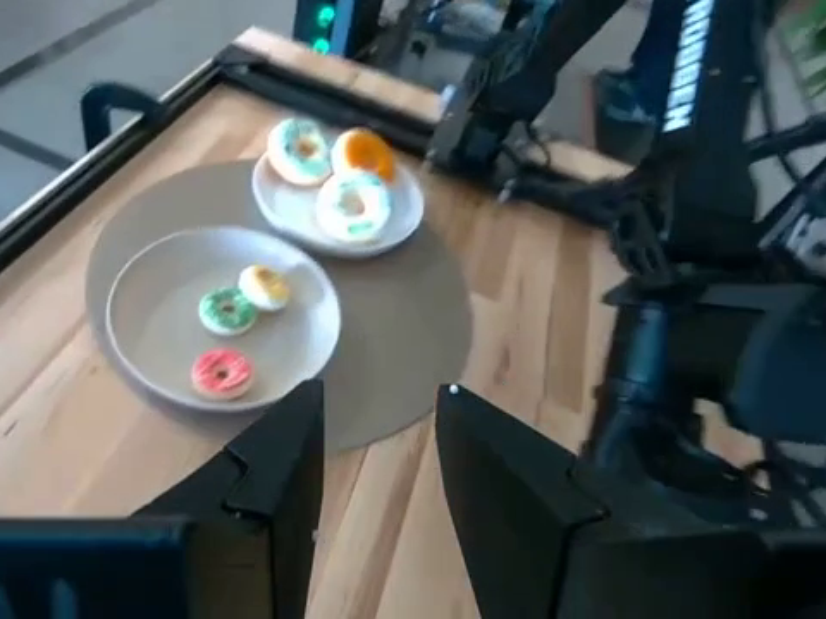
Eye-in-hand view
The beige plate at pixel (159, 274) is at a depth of twenty inches.
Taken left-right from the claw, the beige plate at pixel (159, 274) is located seven inches to the left.
